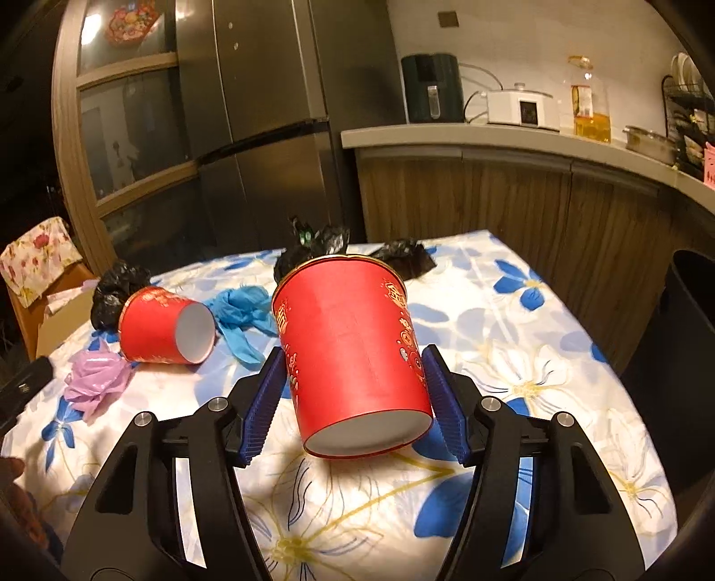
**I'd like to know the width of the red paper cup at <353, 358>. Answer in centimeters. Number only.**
5.6

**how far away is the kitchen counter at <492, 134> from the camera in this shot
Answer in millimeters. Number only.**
520

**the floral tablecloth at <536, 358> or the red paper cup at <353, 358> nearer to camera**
red paper cup

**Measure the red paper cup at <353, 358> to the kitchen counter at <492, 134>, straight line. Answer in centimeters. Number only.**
66.1

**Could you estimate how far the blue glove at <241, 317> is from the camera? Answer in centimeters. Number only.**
23.1

